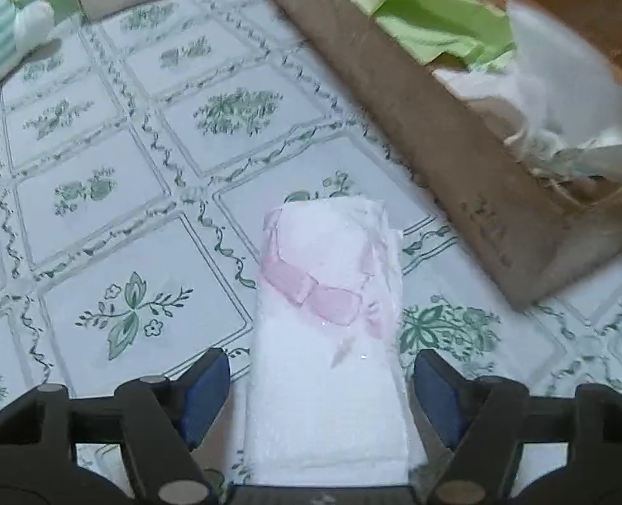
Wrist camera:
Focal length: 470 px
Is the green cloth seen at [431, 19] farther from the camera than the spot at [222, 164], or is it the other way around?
The green cloth seen at [431, 19]
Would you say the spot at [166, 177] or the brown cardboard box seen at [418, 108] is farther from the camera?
The spot at [166, 177]
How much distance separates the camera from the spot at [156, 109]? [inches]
10.7 inches
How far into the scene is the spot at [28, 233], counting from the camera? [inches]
8.7 inches
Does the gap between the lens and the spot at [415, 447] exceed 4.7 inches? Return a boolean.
True
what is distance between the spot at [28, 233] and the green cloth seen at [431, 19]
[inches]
11.4 inches
